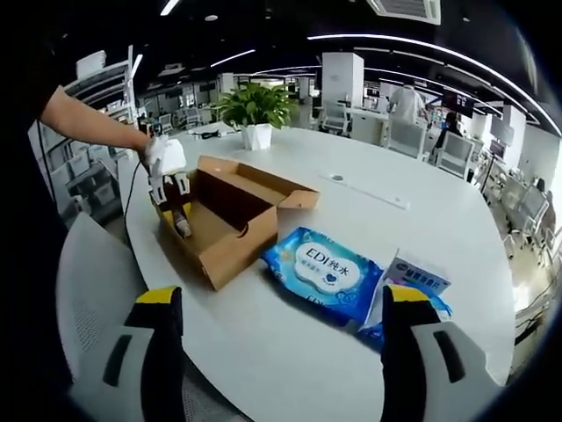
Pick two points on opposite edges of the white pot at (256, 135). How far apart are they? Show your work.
Real size ~ 13.8 cm
Edge pixels: (242, 138), (271, 135)
Size in the image = sqrt((271 - 242)**2 + (138 - 135)**2) = 29 px
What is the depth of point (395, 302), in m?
0.075
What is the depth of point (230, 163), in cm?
56.0
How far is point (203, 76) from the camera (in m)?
5.053
